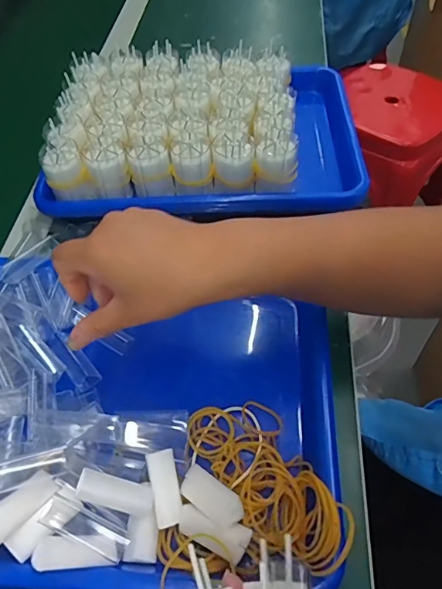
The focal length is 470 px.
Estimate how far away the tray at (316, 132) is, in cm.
51.4
